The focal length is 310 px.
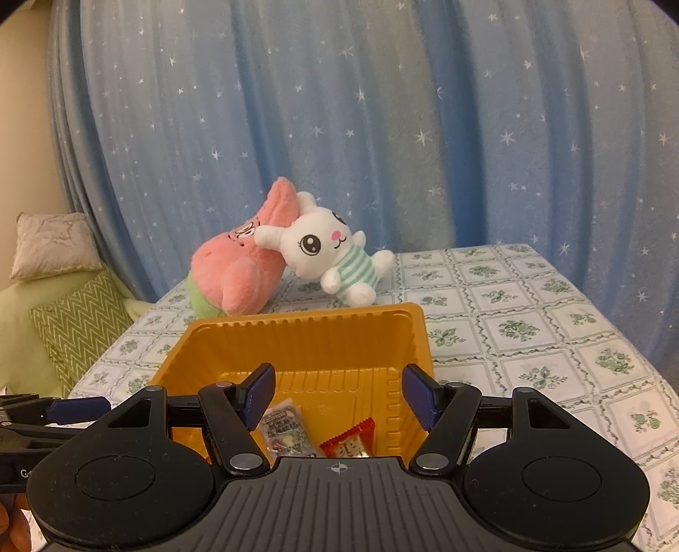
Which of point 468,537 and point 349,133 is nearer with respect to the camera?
point 468,537

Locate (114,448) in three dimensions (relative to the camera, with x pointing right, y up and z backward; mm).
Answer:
(-50, -34, -52)

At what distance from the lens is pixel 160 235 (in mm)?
1044

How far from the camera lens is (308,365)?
352 mm

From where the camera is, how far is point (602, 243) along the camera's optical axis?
533mm

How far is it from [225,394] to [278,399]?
0.824 feet

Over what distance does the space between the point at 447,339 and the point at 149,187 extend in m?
1.087

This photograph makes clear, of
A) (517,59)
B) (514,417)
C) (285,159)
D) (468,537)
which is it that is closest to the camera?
(468,537)

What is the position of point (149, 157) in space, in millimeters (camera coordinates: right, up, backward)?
(-645, 464, -871)

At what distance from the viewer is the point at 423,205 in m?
0.586

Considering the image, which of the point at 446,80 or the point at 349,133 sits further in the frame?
the point at 349,133

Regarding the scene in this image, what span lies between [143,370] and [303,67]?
681mm

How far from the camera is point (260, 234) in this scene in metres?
0.431

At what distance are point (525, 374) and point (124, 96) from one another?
1341mm

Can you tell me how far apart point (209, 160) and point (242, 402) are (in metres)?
0.861

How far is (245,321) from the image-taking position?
1.146 ft

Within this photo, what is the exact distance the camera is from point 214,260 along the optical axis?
16.88 inches

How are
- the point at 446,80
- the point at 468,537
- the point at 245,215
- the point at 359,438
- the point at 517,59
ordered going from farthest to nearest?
the point at 245,215, the point at 446,80, the point at 517,59, the point at 359,438, the point at 468,537

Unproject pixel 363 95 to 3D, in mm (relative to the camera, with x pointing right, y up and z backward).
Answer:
(55, 430, -591)

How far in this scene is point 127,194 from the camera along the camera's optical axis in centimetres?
100.9

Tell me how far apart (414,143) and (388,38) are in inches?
8.54

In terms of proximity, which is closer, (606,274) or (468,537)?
(468,537)

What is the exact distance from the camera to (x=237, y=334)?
35.5 centimetres
